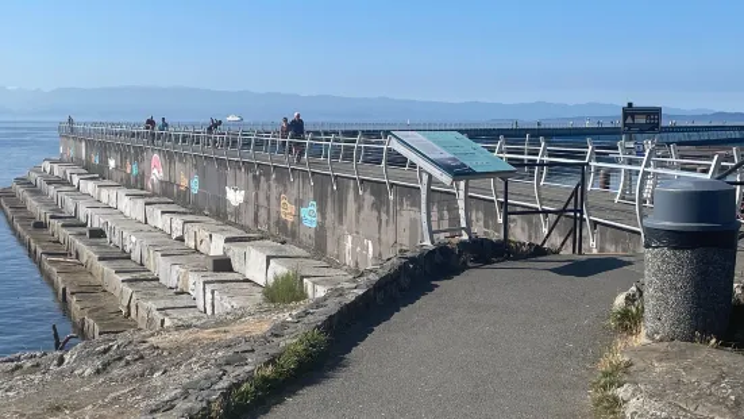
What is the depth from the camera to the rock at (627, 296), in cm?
843.0
